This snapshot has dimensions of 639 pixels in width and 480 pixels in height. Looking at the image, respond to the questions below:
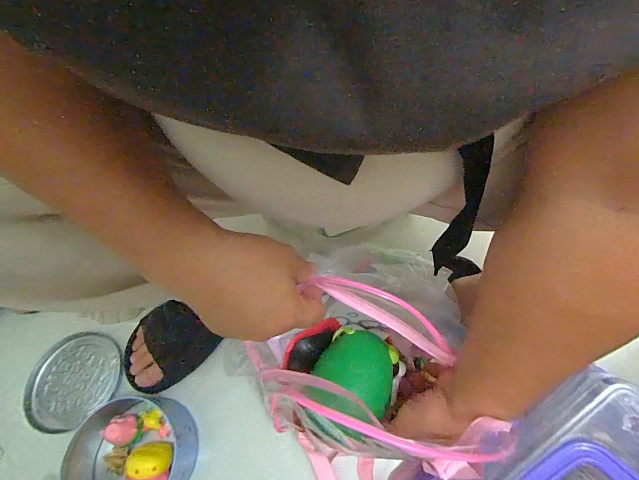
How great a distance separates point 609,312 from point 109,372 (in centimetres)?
58.7

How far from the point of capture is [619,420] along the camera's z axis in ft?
0.887

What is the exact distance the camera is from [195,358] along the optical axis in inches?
18.91

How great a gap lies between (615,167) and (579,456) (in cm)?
26.8

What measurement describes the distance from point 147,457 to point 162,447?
18mm

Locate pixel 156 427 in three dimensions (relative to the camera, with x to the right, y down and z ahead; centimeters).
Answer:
(-22.0, 25.2, 43.3)

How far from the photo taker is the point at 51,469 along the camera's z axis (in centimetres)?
43.7

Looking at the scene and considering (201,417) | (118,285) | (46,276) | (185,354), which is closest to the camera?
(46,276)

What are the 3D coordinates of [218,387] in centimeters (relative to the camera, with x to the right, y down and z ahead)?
(-14.2, 20.7, 45.3)

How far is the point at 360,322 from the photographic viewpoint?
402mm

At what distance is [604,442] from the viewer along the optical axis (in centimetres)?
27.2

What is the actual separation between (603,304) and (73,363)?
640mm

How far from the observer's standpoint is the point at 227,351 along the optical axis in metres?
0.476

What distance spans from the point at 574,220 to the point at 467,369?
15.8cm

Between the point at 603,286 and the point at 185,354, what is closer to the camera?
the point at 603,286

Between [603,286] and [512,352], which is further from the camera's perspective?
[512,352]

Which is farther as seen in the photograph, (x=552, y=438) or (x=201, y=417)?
(x=201, y=417)

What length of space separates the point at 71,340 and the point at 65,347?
0.013m

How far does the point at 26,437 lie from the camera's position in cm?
46.0

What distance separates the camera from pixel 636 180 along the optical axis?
0.462ft

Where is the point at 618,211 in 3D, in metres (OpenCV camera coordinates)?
(0.139, -0.013, 0.150)

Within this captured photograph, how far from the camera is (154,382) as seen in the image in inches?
17.95

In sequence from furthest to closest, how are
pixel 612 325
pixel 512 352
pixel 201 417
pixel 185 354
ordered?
pixel 185 354 > pixel 201 417 > pixel 512 352 > pixel 612 325
